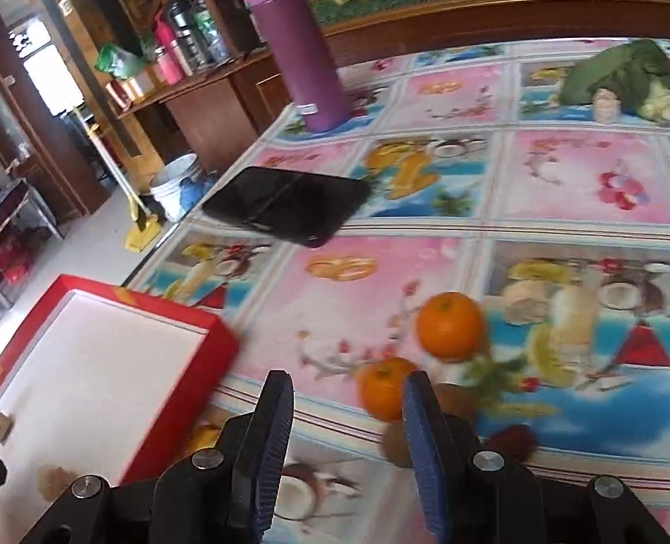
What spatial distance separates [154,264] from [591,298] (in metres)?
0.360

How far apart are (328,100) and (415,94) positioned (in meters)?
0.107

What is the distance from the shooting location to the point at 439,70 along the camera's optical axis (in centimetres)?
46.1

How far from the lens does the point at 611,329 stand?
17.2cm

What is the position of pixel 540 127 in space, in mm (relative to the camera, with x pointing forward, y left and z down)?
(321, -185, -131)

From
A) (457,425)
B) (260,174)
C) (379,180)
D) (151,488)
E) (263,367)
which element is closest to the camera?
(151,488)

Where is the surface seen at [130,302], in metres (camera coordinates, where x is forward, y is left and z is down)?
(0.309, 0.169, 0.025)

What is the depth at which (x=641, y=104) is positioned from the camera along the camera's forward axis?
267mm

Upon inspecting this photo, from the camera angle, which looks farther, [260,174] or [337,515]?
[260,174]

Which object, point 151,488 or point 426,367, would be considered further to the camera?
point 426,367

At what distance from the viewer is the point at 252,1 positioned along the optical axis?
37.3cm

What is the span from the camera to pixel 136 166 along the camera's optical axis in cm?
213.8

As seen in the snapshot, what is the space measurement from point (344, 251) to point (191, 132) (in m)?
1.600

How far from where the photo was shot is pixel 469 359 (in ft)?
0.642

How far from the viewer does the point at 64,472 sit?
0.209 meters

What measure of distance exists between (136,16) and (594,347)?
2.362m

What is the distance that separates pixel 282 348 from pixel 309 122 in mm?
318

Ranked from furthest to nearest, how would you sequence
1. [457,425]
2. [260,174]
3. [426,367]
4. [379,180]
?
[260,174] > [379,180] > [426,367] > [457,425]

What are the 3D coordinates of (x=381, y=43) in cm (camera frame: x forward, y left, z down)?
(116.2, -14.5, -73.2)

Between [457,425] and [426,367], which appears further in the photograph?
[426,367]

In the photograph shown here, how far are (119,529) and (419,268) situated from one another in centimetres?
22.1

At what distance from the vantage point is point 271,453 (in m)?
0.086

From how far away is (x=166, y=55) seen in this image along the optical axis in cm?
151.4
